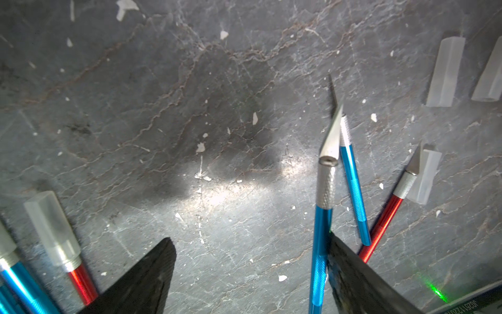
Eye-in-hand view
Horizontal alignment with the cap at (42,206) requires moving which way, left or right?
That's left.
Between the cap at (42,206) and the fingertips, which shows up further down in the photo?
The fingertips are further down in the photo.
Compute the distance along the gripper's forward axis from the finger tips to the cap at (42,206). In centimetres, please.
1.0 cm from the fingertips.
